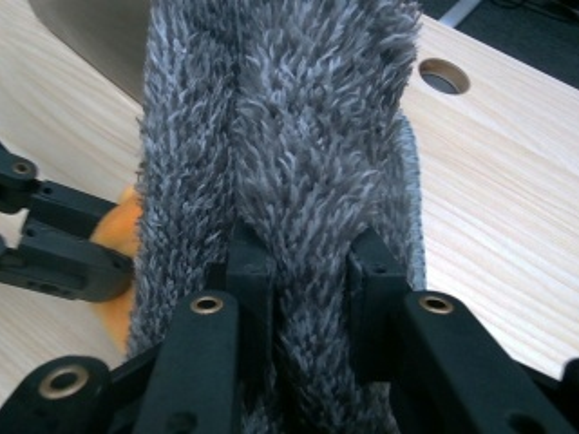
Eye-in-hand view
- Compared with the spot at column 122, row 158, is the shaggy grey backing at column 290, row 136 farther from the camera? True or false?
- False
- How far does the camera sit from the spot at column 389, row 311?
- 7.6 cm
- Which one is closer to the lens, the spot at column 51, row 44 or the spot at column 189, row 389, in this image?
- The spot at column 189, row 389
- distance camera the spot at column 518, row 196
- 30.9 cm
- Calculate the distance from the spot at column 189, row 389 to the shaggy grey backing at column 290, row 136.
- 5.0 cm
